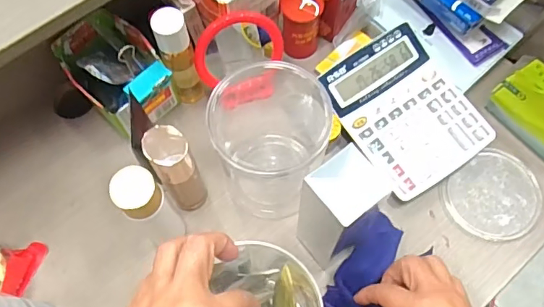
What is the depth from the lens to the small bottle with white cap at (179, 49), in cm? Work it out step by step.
Edge pixels: (161, 7), (193, 102)
Real size parallel to the image plane ~ 11.3 cm
Apparent size = sqrt((193 - 161)**2 + (102 - 7)**2) = 100 px
Focal length ~ 480 px
Depth = focal length * real size / apparent size = 480 * 11.3 / 100 = 54.2 cm
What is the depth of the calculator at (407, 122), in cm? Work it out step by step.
Edge pixels: (358, 50), (453, 172)
Real size parallel to the image plane ~ 17.9 cm
Apparent size = sqrt((453 - 358)**2 + (172 - 50)**2) = 155 px
Depth = focal length * real size / apparent size = 480 * 17.9 / 155 = 55.4 cm
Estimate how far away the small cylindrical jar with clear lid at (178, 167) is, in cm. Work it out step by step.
Edge pixels: (151, 127), (201, 206)
Real size parallel to the image plane ~ 9.3 cm
Apparent size = sqrt((201 - 151)**2 + (206 - 127)**2) = 93 px
Depth = focal length * real size / apparent size = 480 * 9.3 / 93 = 48.0 cm
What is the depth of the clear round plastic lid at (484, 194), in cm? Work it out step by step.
Edge pixels: (466, 163), (523, 236)
Real size parallel to the image plane ~ 10.5 cm
Apparent size = sqrt((523 - 466)**2 + (236 - 163)**2) = 93 px
Depth = focal length * real size / apparent size = 480 * 10.5 / 93 = 54.2 cm
